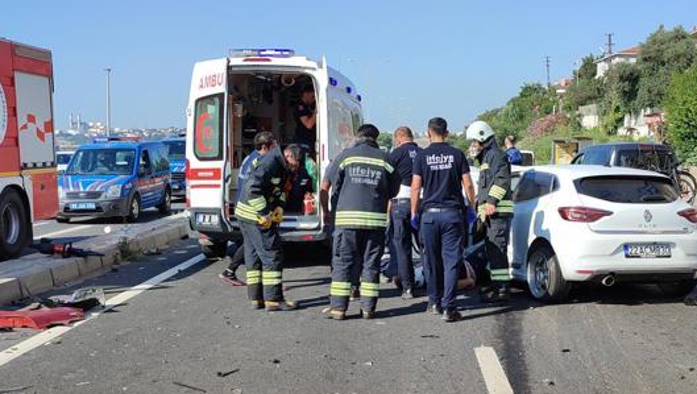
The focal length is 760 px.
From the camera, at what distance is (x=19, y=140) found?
1150 centimetres

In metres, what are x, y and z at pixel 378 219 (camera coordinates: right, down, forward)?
(0.29, 0.21, 7.33)

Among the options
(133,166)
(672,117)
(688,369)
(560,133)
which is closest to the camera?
(688,369)

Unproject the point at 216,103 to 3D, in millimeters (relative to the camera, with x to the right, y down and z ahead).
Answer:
(-1814, -1288, 10455)

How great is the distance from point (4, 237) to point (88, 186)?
7100 millimetres

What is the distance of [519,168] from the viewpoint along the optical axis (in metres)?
9.75

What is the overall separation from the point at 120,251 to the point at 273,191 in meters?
4.87

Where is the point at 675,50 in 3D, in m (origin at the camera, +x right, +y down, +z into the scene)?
(21.88, -9.80, 51.21)

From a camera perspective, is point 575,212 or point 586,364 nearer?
point 586,364

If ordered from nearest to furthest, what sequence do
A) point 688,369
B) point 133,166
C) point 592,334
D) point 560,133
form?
point 688,369
point 592,334
point 133,166
point 560,133

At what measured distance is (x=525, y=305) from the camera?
7.94 metres

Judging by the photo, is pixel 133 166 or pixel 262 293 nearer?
pixel 262 293

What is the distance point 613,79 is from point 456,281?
5254cm

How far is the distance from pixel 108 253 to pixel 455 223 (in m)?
6.11

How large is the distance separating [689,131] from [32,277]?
31.2m

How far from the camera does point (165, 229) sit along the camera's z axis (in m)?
14.3

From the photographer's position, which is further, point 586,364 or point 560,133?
point 560,133

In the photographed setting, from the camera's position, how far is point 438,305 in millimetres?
7498

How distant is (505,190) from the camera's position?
26.4 feet

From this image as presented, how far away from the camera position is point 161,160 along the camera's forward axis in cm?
2165

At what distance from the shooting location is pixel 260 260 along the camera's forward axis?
7.78 meters

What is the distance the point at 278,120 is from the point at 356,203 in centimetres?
638

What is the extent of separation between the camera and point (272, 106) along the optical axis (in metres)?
13.2
